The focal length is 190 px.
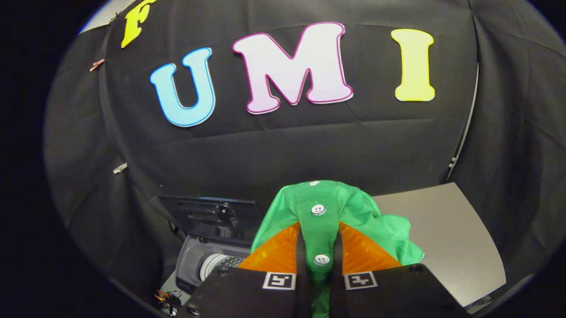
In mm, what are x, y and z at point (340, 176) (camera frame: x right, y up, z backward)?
(222, -82, -718)

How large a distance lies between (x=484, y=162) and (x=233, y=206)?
2.928ft

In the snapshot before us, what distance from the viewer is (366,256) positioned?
81 millimetres

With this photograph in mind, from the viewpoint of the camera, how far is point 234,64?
551mm

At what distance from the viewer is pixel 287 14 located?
428mm

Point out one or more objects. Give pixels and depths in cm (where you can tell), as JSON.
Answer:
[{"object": "small washing machine", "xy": [209, 256], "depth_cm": 55.5}, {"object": "green garment", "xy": [346, 210]}]

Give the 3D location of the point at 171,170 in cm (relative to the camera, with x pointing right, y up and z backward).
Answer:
(-57.9, -7.4, -85.7)

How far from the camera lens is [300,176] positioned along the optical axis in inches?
29.36

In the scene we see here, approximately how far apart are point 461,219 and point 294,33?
679 millimetres

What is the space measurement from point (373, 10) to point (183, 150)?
3.113ft

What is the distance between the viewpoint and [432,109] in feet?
1.615

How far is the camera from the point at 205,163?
79.0 cm

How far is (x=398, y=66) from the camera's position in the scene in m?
0.447

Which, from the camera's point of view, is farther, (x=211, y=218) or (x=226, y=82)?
(x=226, y=82)

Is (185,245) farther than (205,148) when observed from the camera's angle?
No

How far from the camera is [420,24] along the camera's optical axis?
329mm

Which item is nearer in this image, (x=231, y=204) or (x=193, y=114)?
(x=231, y=204)

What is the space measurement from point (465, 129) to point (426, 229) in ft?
2.103
